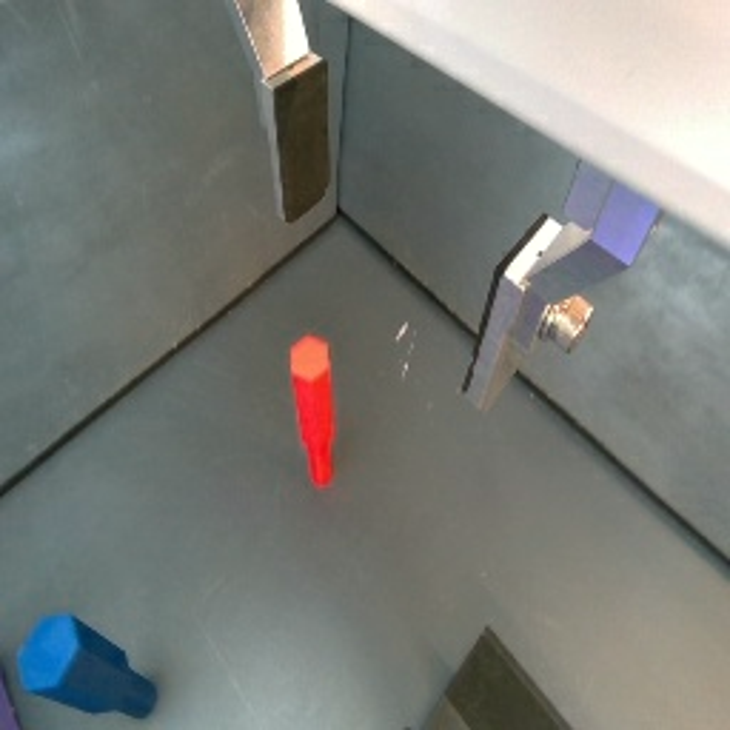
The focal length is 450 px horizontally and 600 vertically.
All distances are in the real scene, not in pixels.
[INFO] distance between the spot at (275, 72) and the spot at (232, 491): 233 mm
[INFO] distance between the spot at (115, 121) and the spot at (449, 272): 276 mm
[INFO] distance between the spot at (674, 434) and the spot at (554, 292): 268 mm
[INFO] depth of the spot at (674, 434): 300 mm
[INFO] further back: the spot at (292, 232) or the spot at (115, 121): the spot at (292, 232)
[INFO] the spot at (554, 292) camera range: 100 mm
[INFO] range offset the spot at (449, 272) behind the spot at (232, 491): 71 mm
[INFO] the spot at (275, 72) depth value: 128 mm
